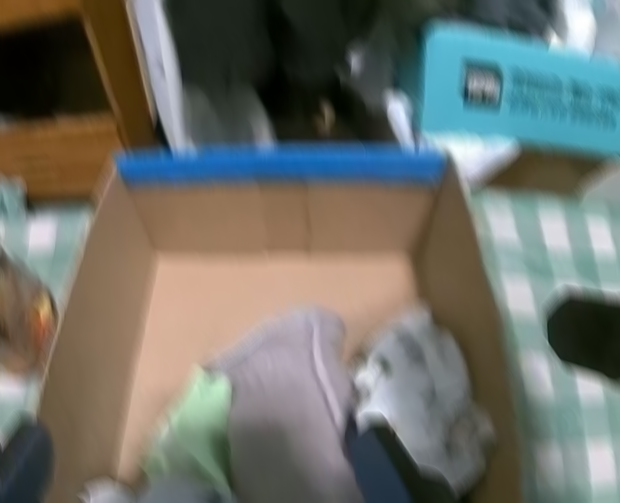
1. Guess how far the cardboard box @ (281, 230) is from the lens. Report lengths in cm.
Depth: 36cm.
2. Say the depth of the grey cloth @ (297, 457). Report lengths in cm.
Estimated at 24cm.
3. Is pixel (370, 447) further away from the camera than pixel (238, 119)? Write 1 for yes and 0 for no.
0
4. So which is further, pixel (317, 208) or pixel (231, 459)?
Pixel (317, 208).
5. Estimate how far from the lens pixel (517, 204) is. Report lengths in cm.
42cm, roughly.
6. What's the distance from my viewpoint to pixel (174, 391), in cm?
Maybe 31cm.
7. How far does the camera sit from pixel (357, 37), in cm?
The camera is 60cm from pixel (357, 37).
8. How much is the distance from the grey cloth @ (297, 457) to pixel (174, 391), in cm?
12cm
